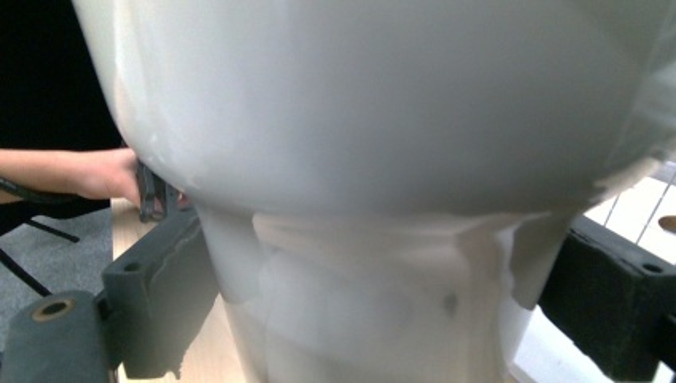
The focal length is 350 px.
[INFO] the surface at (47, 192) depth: 37.7 centimeters.
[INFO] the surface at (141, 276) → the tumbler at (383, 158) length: 4.9 centimeters.
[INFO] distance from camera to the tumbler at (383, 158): 4.5 centimeters.
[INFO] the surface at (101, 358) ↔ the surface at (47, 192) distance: 43.3 centimeters.
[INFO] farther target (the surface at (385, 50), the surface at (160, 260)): The surface at (160, 260).
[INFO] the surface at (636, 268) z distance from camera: 6.3 centimeters.
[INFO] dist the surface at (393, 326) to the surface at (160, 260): 4.6 centimeters.
